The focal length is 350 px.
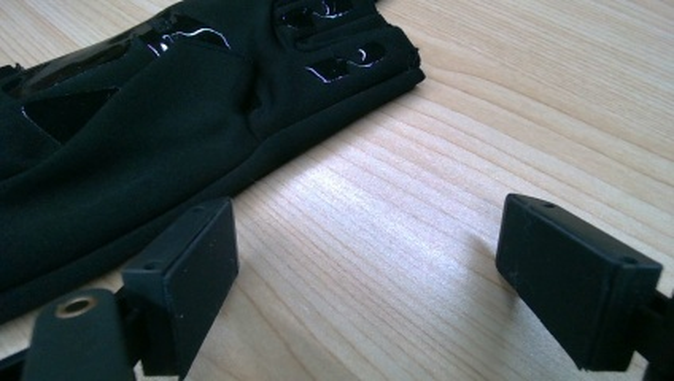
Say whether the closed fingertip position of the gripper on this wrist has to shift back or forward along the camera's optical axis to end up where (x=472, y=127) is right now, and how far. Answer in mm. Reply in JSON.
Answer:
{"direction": "forward", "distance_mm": 18}

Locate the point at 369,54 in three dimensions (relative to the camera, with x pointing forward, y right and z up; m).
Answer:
(0.138, 0.014, 0.055)

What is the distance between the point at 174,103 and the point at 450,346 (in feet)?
0.396

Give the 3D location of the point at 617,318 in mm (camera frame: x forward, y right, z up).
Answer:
(60, 50, -22)

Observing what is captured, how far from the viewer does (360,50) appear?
0.458 feet

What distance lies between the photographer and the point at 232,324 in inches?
3.80

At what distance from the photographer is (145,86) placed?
122 mm

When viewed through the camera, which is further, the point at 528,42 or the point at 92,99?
the point at 528,42

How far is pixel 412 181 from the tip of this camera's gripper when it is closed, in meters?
0.022

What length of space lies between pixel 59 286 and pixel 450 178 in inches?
4.92

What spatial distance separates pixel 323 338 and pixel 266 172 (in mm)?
58

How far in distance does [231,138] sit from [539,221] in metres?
0.097

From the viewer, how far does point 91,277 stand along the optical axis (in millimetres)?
96

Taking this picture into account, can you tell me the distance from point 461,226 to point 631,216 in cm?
5.7

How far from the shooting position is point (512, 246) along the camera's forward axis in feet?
0.280

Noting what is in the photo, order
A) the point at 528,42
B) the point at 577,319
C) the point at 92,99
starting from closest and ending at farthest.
the point at 577,319 → the point at 92,99 → the point at 528,42

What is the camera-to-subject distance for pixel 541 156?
124 mm

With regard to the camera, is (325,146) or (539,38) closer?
(325,146)

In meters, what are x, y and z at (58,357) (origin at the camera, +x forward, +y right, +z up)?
(0.044, -0.036, -0.022)

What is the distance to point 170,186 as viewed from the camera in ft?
0.328

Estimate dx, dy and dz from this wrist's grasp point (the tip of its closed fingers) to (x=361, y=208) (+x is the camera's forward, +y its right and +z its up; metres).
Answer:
(0.002, 0.000, 0.003)

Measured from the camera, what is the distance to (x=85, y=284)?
0.315 ft

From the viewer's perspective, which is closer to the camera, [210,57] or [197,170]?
[197,170]

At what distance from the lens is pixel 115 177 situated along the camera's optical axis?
0.113 meters

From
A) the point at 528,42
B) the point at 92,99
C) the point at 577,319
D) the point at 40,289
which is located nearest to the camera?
the point at 577,319

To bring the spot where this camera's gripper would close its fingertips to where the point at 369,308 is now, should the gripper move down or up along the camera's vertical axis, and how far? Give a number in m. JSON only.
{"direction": "down", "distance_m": 0.026}

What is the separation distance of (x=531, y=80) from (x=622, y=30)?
0.059 m
